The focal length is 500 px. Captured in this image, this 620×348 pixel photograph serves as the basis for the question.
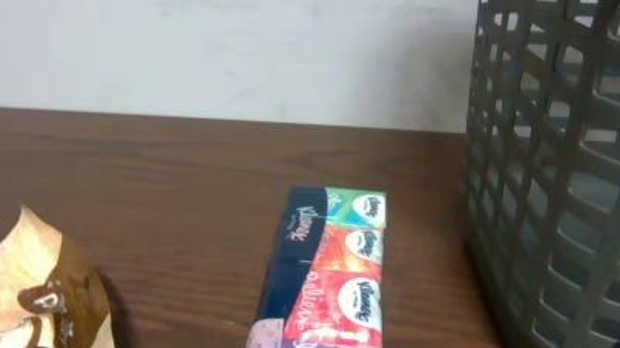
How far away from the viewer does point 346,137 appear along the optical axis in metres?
0.60

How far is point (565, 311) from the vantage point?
261mm

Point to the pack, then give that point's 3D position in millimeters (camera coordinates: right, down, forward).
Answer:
[319, 331], at (5, 78, 244)

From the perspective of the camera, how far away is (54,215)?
43.1 centimetres

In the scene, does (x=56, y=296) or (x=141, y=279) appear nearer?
(x=56, y=296)

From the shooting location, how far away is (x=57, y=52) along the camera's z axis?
609 millimetres

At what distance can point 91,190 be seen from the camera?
47.1cm

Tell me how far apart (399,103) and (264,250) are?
0.30m

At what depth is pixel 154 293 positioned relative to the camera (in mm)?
349

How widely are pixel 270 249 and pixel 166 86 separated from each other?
0.31 meters

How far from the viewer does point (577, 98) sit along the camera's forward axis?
21.5 centimetres

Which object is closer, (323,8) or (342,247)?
(342,247)

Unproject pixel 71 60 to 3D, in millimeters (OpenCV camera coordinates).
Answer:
(-294, -139, 612)

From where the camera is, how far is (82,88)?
63.0 centimetres

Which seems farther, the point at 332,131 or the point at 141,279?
the point at 332,131

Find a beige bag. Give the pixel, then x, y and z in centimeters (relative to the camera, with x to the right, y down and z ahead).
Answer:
(6, 331), at (-16.9, 8.8, 26.8)

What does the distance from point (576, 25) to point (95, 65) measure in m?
0.55

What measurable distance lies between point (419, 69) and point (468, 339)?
354 mm

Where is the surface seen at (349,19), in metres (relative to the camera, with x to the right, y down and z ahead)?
(0.043, -0.173, 0.568)
